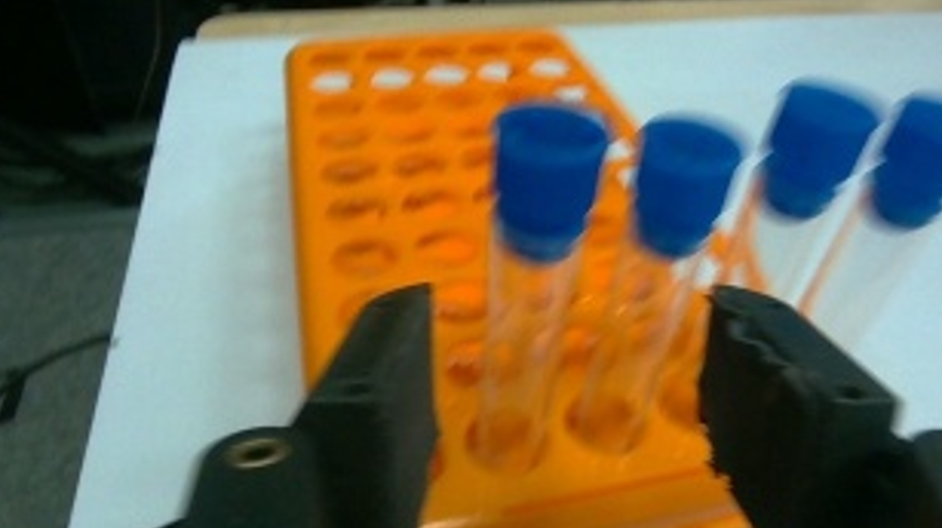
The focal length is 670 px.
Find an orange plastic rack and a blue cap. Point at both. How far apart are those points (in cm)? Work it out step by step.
Orange plastic rack: at (397, 99), depth ≈ 25.3 cm
Blue cap: at (691, 155), depth ≈ 10.0 cm
Difference in the image plane ≈ 9.1 cm
Depth difference = 25.3 - 10.0 = 15.3 cm
Distance = √(difference in the image plane² + depth difference²) = √(9.1² + 15.3²) = 17.8 cm
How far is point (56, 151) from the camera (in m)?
1.155
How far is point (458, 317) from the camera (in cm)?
17.1
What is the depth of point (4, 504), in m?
0.829
